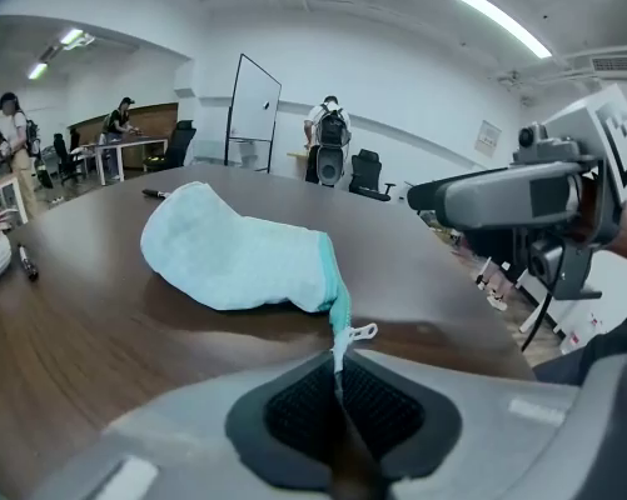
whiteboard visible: 1.
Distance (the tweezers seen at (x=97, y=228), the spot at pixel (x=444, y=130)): Not in this picture.
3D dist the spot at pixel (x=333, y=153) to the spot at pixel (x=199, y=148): 1.9 metres.
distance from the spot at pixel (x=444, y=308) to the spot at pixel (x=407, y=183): 3.2 metres.
